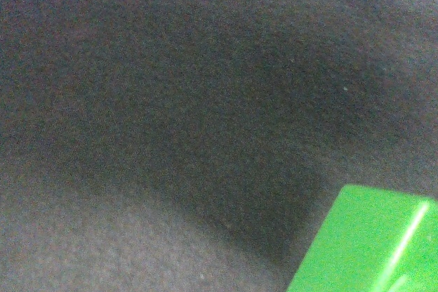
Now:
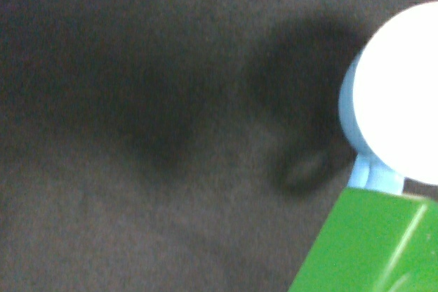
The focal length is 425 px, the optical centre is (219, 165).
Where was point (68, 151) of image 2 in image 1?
out of view
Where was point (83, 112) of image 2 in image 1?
out of view
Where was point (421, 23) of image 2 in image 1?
out of view
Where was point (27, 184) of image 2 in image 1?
out of view
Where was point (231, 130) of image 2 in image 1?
out of view
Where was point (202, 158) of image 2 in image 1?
out of view
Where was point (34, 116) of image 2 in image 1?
out of view
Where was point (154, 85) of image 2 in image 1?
out of view
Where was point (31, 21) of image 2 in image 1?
out of view
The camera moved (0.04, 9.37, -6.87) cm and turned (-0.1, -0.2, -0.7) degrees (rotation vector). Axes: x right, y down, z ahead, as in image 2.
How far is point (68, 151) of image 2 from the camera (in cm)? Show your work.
Same point in image 1: out of view, so can't triangulate
Depth by eye ≈ 20.1 cm
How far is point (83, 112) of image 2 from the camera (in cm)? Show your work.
Same point in image 1: out of view, so can't triangulate
Depth by eye ≈ 20.1 cm
